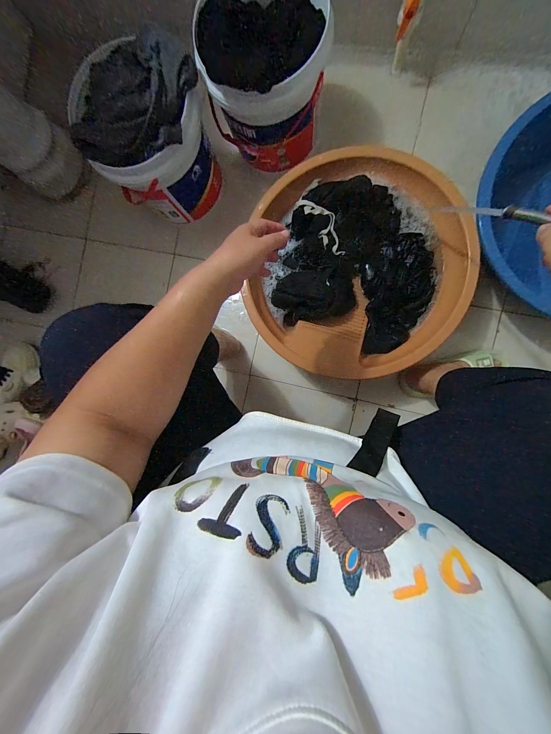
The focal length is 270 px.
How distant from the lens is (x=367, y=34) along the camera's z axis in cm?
66.8

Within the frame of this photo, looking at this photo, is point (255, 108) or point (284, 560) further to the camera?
point (255, 108)

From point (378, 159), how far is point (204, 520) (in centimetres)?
75.4

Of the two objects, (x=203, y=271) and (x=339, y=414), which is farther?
(x=339, y=414)

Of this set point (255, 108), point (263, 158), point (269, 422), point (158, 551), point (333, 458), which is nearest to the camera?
point (158, 551)

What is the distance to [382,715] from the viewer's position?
12.8 centimetres

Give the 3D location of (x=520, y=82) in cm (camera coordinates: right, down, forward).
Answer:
(61.9, -72.1, 67.6)

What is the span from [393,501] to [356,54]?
3.444 ft

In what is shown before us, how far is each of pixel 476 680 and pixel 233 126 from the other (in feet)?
2.93

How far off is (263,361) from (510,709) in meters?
0.68

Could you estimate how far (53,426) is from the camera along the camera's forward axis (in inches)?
9.29

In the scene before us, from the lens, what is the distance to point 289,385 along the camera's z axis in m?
0.76

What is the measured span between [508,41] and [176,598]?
1192 mm

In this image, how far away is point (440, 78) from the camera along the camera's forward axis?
69.4 centimetres

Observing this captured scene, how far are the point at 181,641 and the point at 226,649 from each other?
2.4 centimetres

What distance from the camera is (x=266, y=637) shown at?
14.0 cm

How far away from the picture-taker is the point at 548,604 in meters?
0.17

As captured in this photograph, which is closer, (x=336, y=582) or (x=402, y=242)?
(x=336, y=582)

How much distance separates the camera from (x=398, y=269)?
616mm

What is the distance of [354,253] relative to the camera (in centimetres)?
62.3

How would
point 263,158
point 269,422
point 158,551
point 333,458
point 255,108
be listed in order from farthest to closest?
point 263,158 > point 255,108 > point 269,422 > point 333,458 > point 158,551

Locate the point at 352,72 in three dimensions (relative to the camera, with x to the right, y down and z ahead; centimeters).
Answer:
(20.8, -79.8, 72.3)

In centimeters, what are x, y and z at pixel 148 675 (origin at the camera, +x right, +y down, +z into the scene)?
(-6.0, 14.6, 12.6)
